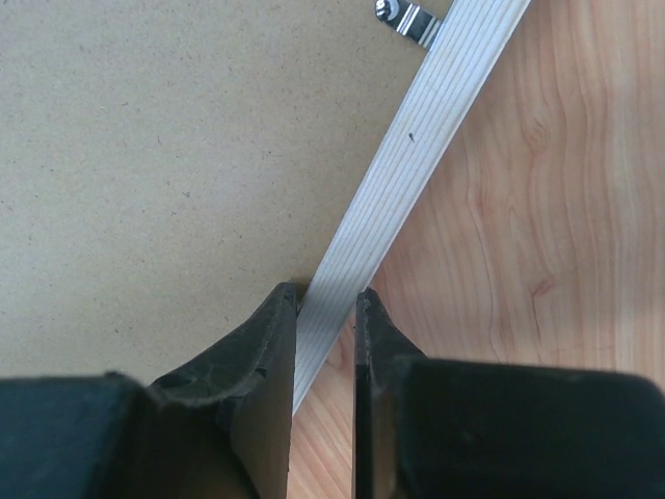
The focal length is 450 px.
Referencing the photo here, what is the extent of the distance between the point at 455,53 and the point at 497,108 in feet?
0.078

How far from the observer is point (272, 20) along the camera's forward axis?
0.121 m

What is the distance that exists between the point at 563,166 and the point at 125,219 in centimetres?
14.2

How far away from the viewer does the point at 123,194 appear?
0.475 ft

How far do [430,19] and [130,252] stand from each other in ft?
0.393

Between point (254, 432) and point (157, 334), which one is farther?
point (157, 334)

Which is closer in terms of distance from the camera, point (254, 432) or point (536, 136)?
point (254, 432)

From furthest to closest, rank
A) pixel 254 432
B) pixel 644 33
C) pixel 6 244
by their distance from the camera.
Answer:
pixel 6 244 > pixel 644 33 > pixel 254 432

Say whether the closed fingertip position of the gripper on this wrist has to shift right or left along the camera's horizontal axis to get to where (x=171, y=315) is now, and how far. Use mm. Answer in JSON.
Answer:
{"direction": "left", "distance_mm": 54}

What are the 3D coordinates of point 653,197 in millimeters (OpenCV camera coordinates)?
(101, -17, 138)

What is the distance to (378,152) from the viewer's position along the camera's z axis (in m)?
0.132

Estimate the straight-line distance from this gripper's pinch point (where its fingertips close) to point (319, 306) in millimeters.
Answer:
4

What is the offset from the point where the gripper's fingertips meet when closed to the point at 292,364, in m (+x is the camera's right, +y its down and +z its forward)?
(-0.009, 0.022, 0.003)

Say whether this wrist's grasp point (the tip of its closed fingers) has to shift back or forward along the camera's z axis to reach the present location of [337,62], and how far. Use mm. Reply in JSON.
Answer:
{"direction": "back", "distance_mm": 25}

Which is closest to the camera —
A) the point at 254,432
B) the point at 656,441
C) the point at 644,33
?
the point at 656,441

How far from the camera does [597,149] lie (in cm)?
13.3

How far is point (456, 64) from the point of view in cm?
11.8

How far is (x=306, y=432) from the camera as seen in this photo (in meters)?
0.191

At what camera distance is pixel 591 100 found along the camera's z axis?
12.8 centimetres

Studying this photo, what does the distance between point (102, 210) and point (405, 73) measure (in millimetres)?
106

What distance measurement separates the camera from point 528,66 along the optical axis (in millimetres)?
126

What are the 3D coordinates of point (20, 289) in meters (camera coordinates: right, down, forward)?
(-0.114, 0.015, 0.163)

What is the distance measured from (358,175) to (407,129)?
21 millimetres

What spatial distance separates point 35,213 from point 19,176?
0.043 feet

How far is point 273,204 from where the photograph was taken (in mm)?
143

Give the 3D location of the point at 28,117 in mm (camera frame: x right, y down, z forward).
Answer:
(-93, -40, 136)

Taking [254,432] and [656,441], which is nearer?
[656,441]
